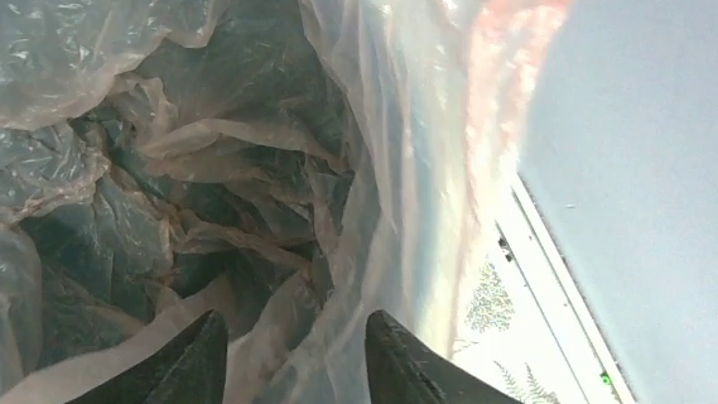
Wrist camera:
From the hand's current position, the trash bag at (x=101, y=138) is to the left.
The along-axis distance from the fingertips to the trash bag works out to 154 mm.
